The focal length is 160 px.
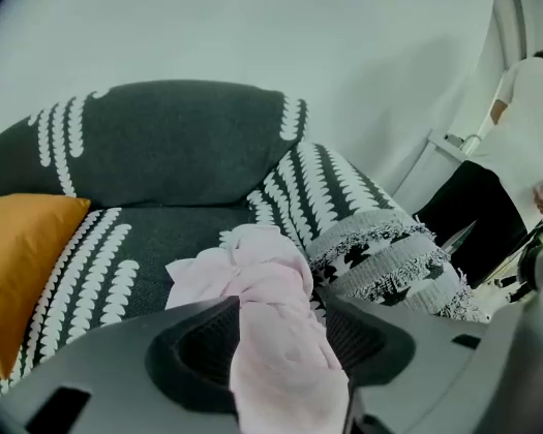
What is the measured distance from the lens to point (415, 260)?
0.140m

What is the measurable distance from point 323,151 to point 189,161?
0.312m

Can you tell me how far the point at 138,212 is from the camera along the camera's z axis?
334 mm

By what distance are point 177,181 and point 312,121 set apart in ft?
1.419

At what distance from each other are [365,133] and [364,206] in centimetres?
50.1

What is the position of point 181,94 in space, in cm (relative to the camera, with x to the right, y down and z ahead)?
(-19.7, -26.4, 26.4)

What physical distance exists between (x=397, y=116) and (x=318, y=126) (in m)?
0.398

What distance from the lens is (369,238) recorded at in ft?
0.599

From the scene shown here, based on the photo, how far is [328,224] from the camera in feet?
0.787

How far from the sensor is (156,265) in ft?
0.819

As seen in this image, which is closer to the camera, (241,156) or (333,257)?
(333,257)

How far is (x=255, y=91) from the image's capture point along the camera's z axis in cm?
31.5

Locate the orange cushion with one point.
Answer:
(0, 257)

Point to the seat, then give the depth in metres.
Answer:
(157, 229), 0.311 metres

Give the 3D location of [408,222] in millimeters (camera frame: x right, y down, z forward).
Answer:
(196, 7, 178)

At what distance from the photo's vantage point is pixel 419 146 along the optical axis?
2.039 ft

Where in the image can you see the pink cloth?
[260,269]

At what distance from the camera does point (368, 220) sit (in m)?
0.196

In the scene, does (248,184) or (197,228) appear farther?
(248,184)

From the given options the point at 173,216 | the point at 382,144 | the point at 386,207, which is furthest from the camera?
the point at 382,144
